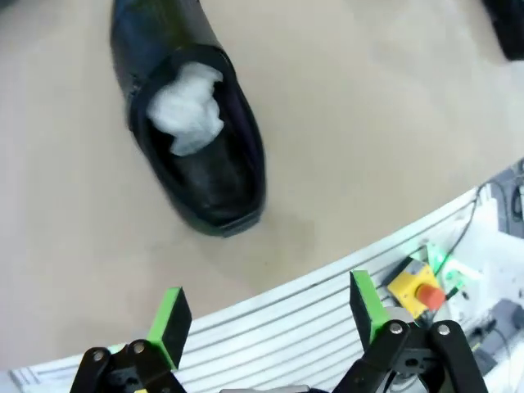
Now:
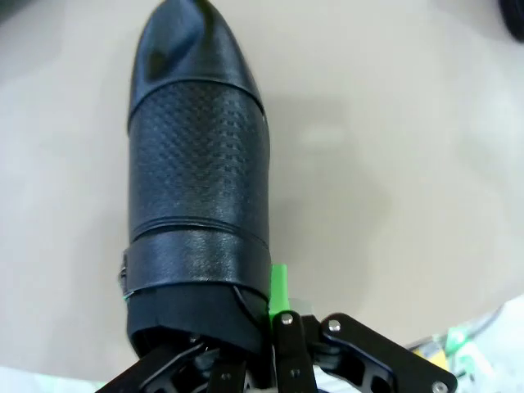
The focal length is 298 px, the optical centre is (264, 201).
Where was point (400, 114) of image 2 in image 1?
[324, 34]
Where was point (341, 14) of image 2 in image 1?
out of view
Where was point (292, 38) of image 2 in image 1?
out of view
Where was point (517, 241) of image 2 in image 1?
[454, 129]
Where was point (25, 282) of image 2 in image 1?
[19, 244]
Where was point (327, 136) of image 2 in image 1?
[273, 53]
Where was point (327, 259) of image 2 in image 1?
[295, 149]
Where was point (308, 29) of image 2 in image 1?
out of view
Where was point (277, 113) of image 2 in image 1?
[234, 42]
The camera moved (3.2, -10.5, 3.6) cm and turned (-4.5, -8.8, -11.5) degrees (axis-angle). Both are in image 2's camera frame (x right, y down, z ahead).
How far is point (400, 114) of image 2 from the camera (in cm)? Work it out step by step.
Same point in image 1: (324, 34)
Lens distortion: too large to triangulate
Depth ≈ 20.4 cm
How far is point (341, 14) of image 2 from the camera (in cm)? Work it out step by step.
Same point in image 1: out of view, so can't triangulate
Depth ≈ 18.3 cm
